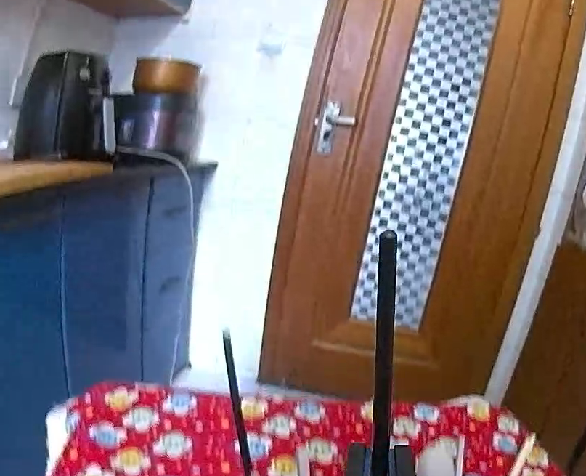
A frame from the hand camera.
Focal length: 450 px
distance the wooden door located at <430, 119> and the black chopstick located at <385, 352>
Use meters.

It's about 1.413 meters.

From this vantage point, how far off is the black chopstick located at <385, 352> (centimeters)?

Depth: 10.3 centimeters.

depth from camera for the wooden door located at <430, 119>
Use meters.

1.387 meters from the camera.

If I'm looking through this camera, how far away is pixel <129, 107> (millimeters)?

1287 millimeters, roughly.

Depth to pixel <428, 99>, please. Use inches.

Estimated at 54.3 inches.

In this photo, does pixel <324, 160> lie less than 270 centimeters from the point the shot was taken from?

Yes

